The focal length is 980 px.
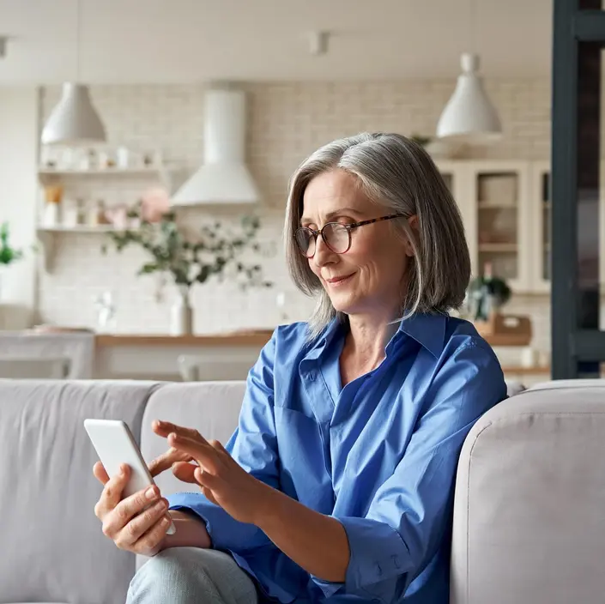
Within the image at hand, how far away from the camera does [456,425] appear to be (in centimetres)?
146

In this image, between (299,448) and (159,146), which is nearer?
(299,448)

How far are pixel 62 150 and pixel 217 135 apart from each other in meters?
1.32

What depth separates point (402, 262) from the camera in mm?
1706

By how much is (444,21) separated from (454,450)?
5.31m

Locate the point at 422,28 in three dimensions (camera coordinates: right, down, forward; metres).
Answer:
(0.80, -1.82, 6.49)

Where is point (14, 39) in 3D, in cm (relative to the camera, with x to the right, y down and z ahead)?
(-199, -181, 675)

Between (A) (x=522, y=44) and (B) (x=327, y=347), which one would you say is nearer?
(B) (x=327, y=347)

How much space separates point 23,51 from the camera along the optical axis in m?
7.05

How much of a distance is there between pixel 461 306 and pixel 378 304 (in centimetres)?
15

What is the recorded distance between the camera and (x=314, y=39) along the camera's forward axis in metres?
6.58

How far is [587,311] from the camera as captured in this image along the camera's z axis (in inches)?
87.5

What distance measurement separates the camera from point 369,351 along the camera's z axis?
1.72 m

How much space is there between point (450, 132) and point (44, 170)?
12.8ft

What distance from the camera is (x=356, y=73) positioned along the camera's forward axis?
7.64 meters

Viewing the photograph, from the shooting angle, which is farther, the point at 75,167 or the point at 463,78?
the point at 75,167

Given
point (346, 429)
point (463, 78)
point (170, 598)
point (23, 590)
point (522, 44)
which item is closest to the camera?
point (170, 598)

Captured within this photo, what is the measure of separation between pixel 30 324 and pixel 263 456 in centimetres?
672

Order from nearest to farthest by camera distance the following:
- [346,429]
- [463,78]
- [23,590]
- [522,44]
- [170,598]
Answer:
1. [170,598]
2. [346,429]
3. [23,590]
4. [463,78]
5. [522,44]

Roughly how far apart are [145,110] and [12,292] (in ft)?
6.10

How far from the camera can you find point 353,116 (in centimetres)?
784

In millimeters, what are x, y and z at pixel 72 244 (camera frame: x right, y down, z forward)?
(-1892, -477, 8039)

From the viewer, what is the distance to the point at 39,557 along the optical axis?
2.08m
